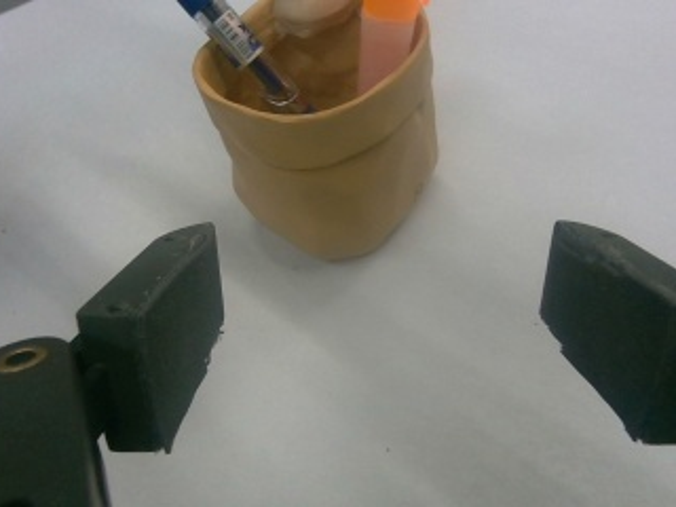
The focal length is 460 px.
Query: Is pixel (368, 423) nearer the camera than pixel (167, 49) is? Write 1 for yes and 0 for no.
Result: 1
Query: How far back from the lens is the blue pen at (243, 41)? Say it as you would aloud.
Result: Fourteen centimetres
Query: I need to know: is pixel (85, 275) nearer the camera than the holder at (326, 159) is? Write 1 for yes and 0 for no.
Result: 0
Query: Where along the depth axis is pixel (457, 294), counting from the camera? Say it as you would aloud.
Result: Eighteen centimetres
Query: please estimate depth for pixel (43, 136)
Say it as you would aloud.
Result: Twenty-five centimetres
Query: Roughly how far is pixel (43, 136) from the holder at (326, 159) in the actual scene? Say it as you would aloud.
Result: Twenty centimetres
